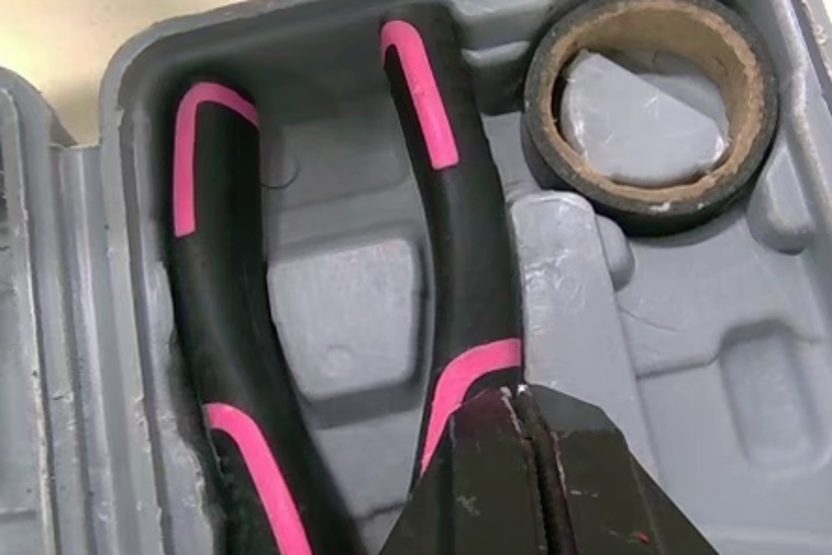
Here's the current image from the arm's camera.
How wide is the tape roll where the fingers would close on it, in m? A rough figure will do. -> Looks like 0.04 m.
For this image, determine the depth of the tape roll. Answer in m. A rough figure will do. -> Looks like 0.12 m.
